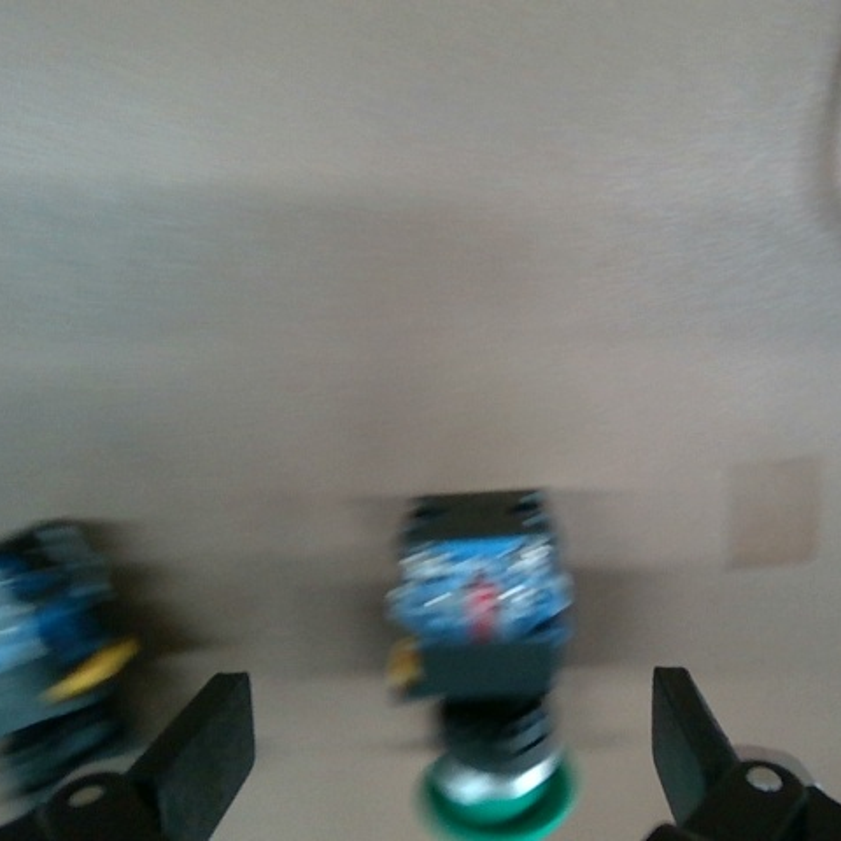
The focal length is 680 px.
How far away does the green-capped button at (480, 675) sit from the point where this was shot? A rough figure will do. Reply in plain English. Answer: About 6 inches.
